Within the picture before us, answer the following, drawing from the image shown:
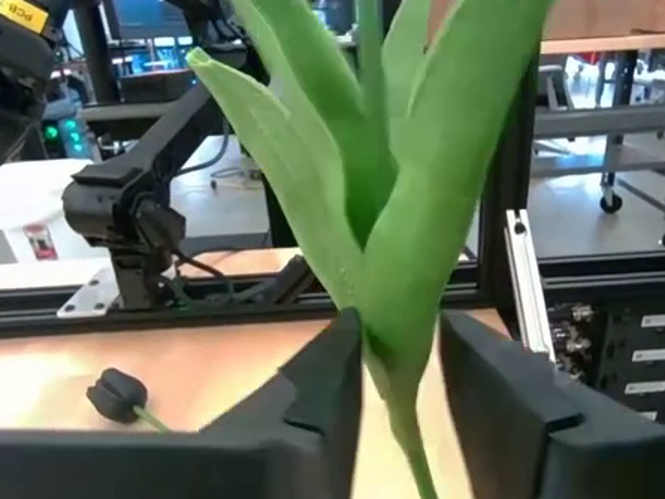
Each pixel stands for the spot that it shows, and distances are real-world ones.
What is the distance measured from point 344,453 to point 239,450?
0.045 m

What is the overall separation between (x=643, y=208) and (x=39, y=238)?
2.947m

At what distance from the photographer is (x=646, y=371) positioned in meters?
0.489

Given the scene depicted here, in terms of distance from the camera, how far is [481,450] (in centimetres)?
7.9

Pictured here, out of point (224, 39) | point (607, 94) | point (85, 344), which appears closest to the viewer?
point (85, 344)

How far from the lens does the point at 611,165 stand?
2111 mm

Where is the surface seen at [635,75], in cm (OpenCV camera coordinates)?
(146.3, -83.9, 224.8)

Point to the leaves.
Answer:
(399, 162)

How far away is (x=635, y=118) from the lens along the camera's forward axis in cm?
180.0

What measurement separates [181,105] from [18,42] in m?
0.260

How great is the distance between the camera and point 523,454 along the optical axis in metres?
0.063

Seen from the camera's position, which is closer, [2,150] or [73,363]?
[2,150]

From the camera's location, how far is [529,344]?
40.6 centimetres

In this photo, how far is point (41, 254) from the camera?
2.197 metres

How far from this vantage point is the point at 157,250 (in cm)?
48.2

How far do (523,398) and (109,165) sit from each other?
48.4 centimetres

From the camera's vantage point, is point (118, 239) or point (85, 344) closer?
point (118, 239)

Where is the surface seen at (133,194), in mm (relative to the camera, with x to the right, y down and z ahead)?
(-184, -51, 461)
